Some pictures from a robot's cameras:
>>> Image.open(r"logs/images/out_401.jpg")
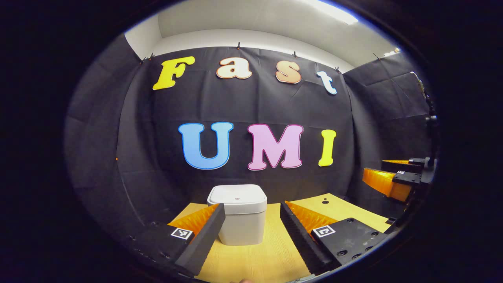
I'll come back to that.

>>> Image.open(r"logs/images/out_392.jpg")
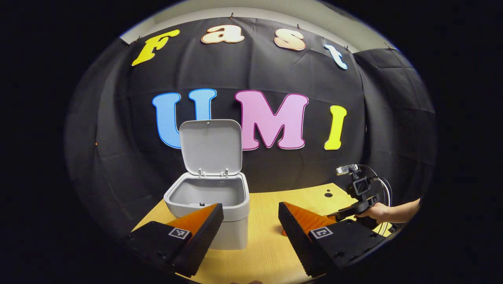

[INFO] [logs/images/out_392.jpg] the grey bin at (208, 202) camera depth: 43.7 cm.
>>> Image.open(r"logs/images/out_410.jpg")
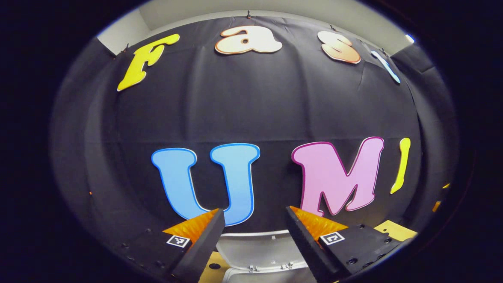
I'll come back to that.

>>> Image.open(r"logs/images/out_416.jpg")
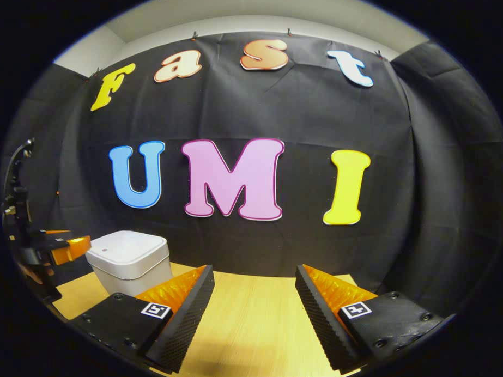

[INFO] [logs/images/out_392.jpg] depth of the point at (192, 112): 51.2 cm.
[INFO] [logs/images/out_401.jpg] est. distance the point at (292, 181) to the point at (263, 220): 49.6 cm.
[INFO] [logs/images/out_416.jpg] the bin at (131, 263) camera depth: 26.2 cm.
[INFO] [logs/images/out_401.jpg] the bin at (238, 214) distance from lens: 36.3 cm.
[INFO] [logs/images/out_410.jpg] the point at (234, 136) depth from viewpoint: 35.0 cm.
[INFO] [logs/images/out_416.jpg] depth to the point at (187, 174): 56.5 cm.
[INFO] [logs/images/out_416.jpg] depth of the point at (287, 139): 52.4 cm.
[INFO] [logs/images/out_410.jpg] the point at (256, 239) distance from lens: 35.5 cm.
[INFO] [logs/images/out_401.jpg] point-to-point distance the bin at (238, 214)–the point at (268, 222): 36.7 cm.
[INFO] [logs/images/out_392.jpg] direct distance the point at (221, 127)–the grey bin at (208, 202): 33.9 cm.
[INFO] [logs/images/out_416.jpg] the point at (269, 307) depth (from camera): 43.5 cm.
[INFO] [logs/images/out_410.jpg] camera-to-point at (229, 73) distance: 35.5 cm.
